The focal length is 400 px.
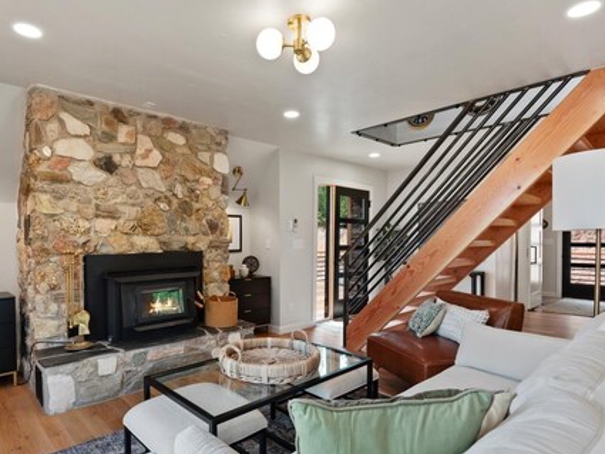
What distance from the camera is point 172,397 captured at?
196 cm

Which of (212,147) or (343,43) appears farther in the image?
(212,147)

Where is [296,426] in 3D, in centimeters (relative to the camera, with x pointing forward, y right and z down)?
(89, -2, 45)

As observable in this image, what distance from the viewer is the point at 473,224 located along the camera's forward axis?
135 inches

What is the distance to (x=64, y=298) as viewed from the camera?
3.19 meters

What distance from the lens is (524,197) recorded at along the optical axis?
3481 mm

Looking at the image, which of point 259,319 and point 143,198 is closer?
point 143,198

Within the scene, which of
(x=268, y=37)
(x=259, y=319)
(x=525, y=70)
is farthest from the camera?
(x=259, y=319)

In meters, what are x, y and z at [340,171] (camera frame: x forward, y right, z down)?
(5.96, 0.53, -0.80)

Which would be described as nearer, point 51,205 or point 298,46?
point 298,46

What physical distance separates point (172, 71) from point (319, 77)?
3.41 ft

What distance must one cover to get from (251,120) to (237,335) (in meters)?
2.10

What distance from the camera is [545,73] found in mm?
3033

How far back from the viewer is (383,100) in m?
3.46

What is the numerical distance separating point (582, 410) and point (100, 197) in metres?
3.48

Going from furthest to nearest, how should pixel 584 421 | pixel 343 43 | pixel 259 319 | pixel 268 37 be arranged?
pixel 259 319 > pixel 343 43 > pixel 268 37 > pixel 584 421

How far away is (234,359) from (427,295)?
255 cm

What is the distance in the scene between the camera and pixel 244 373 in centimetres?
212

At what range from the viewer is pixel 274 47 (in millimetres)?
2060

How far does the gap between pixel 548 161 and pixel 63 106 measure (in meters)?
3.74

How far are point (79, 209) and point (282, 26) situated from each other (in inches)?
88.5

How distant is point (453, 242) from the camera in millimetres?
3535

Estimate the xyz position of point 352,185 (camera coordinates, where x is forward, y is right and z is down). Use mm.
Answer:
(6175, 725, -612)
